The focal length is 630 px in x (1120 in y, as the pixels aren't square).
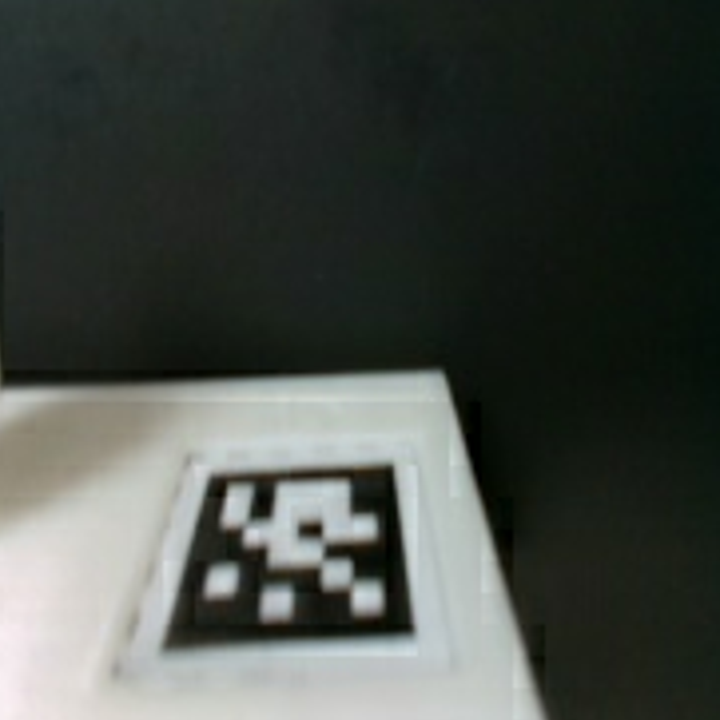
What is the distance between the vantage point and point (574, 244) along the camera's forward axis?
0.272 ft

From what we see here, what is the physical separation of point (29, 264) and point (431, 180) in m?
0.056

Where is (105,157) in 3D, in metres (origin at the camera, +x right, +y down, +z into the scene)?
(-0.034, -0.015, 0.085)

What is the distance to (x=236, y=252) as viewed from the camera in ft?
0.281

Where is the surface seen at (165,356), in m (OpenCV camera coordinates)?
(-0.027, 0.000, 0.089)

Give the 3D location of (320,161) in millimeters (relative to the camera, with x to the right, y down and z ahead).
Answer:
(-5, -15, 83)

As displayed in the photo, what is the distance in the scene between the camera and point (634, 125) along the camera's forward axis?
3.15 inches

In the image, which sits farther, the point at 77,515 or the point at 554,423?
the point at 554,423

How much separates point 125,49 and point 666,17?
69 millimetres

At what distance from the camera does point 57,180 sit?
86 millimetres

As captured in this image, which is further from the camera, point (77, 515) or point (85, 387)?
point (85, 387)

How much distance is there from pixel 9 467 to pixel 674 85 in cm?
8.4

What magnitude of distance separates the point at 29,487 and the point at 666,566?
0.083 meters

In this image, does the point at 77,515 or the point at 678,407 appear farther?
the point at 678,407

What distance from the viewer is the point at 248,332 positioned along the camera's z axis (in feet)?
0.287

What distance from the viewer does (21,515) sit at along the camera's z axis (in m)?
0.065

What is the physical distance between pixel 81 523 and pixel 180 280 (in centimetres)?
2.8

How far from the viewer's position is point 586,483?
88 mm

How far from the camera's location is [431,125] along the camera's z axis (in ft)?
0.268

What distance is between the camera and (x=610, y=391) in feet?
0.282
